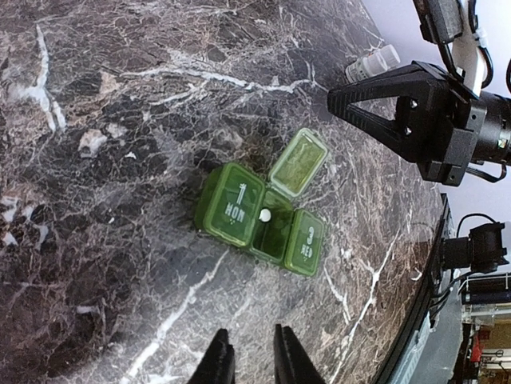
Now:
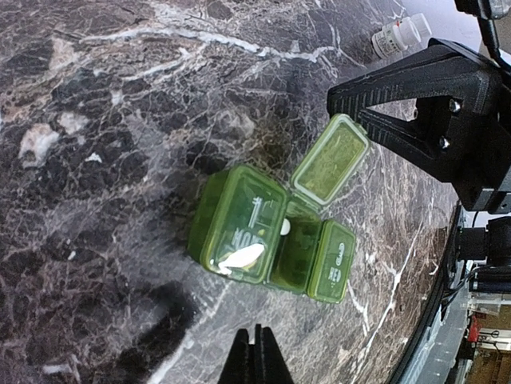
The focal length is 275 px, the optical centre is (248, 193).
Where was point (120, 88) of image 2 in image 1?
[149, 110]
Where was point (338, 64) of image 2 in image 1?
[312, 93]
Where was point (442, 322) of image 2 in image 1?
[432, 329]
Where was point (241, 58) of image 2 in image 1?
[233, 91]
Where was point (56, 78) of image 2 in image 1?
[104, 100]
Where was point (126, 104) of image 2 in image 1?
[152, 121]
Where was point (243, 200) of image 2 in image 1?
[233, 185]
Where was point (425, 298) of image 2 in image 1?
[409, 301]
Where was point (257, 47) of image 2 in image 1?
[245, 82]
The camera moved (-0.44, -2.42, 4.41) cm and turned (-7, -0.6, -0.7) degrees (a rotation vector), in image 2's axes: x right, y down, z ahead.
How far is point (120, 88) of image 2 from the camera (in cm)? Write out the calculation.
Same point in image 1: (149, 110)
Lens distortion: too large to triangulate
Estimated depth ≈ 9.4 cm
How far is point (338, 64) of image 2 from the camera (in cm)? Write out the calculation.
Same point in image 1: (312, 93)
Lens distortion: too large to triangulate
Estimated depth ≈ 19.2 cm
